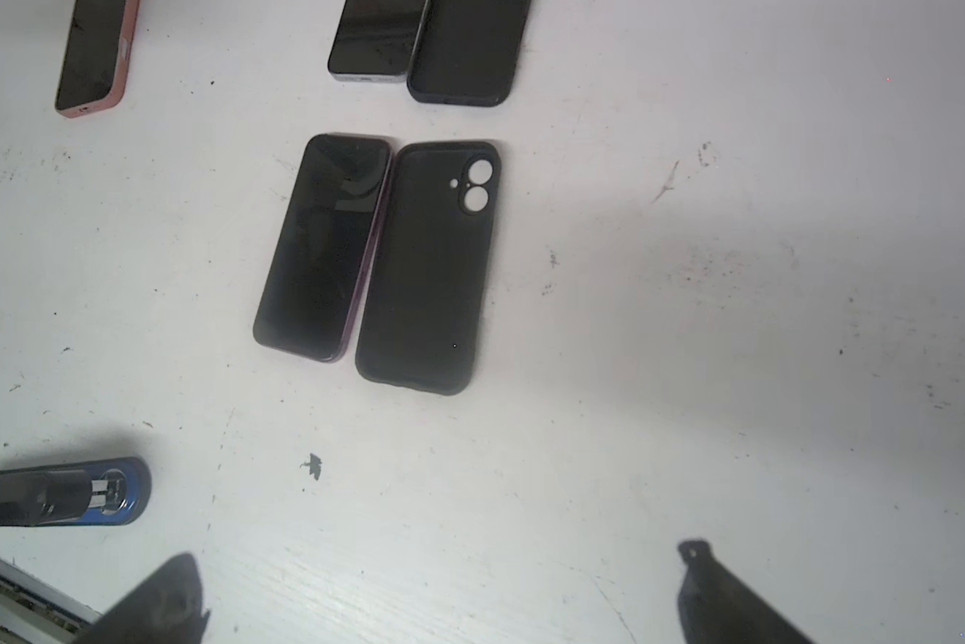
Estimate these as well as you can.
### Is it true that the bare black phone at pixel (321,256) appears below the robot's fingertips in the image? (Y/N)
N

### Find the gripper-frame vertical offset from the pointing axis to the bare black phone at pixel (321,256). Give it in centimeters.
3.9 centimeters down

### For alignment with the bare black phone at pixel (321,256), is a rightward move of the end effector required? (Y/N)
N

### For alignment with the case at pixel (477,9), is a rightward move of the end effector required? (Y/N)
Y

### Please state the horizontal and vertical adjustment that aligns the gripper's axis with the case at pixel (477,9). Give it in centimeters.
3.4 centimeters right and 10.2 centimeters up

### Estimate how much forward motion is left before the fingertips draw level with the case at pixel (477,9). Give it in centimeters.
33.6 centimeters

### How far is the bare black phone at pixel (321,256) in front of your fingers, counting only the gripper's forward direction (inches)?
9.8 inches

